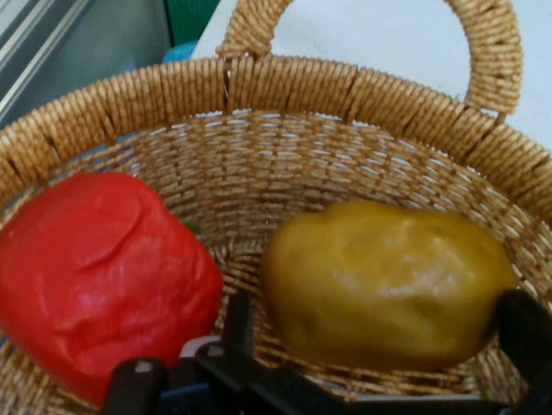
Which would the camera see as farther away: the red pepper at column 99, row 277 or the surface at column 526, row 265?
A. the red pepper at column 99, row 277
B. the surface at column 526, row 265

B

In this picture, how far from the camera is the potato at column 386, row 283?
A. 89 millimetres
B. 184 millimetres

B

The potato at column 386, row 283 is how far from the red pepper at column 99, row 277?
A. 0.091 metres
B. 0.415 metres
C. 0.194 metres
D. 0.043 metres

A

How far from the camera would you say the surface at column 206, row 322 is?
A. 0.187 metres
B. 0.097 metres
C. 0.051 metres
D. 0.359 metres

A

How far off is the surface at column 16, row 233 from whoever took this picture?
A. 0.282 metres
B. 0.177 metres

B

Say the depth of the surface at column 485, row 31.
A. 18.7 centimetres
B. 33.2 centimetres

A

